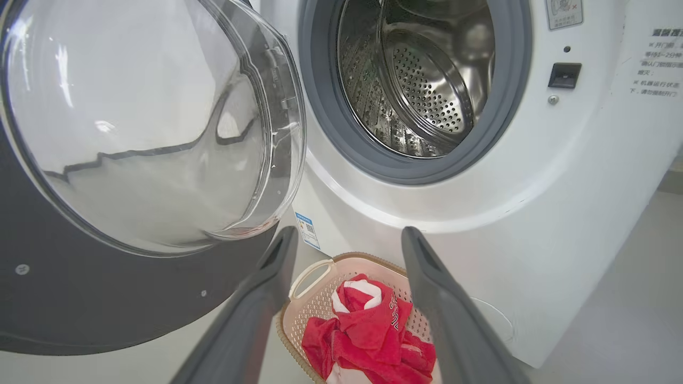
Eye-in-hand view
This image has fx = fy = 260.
From the viewpoint of this photo, the blue sticker at (307, 231) is 0.744 m away.
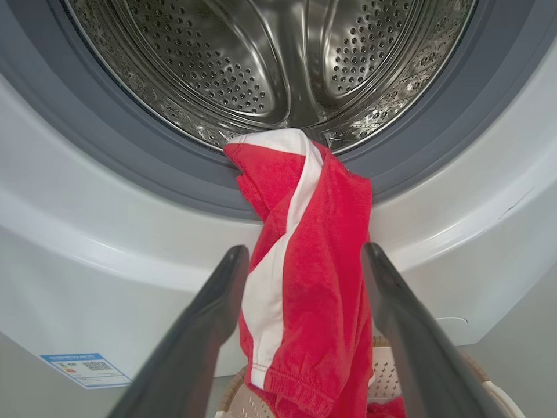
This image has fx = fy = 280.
From the viewpoint of this photo, the spot at (293, 194) is 0.219 m away.
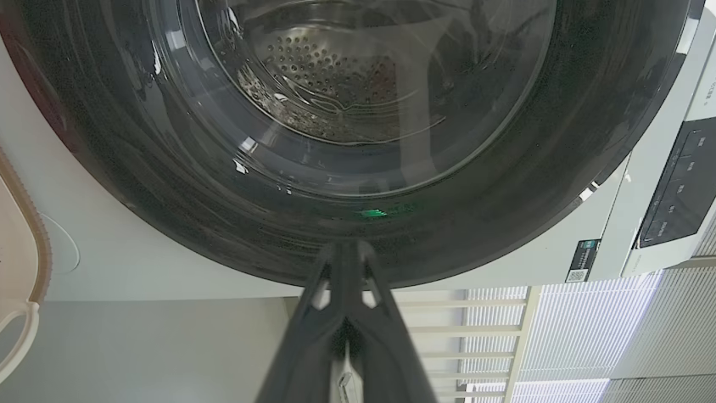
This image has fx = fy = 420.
From the viewpoint of this photo, the spot at (458, 146) is 0.388 m away.
